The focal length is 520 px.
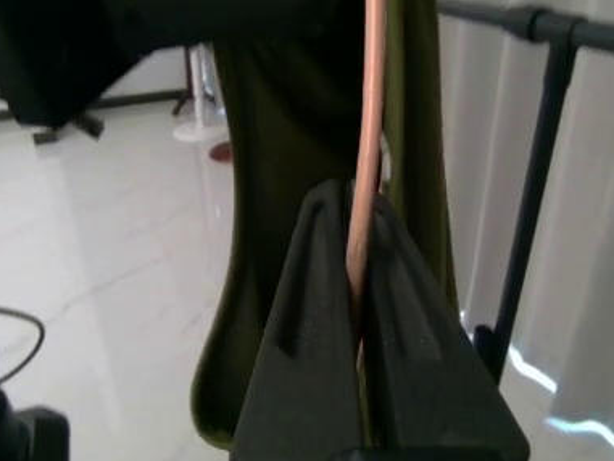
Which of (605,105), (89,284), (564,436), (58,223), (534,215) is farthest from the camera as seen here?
(58,223)

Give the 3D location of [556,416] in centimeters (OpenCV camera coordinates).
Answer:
(69.4, 51.5, 146.3)

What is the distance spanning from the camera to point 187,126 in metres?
3.691

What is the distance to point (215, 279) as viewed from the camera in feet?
6.528

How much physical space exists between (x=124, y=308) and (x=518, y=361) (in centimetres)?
133.9

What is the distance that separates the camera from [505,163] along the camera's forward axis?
4.809ft

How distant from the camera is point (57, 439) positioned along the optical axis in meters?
0.531

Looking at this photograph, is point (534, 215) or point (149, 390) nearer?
point (534, 215)

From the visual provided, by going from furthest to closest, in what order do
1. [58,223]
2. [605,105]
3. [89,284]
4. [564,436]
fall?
[58,223], [89,284], [564,436], [605,105]

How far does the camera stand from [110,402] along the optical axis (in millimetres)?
1512

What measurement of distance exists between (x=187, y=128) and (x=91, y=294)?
76.64 inches

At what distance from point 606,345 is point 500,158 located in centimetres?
55.6

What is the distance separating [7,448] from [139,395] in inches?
43.88

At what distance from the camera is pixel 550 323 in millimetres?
1490

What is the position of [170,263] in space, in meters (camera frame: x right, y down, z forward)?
(-0.561, 0.133, 2.148)

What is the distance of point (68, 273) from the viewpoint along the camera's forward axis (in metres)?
2.087

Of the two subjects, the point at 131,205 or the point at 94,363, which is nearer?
the point at 94,363

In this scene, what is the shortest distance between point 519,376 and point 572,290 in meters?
0.369

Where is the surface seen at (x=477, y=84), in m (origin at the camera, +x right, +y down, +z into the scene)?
(0.489, -0.418, 1.476)

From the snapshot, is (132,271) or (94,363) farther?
(132,271)

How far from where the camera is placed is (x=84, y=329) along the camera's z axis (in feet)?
5.867

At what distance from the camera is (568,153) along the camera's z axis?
1.278m

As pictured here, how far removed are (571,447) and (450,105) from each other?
3.273 ft
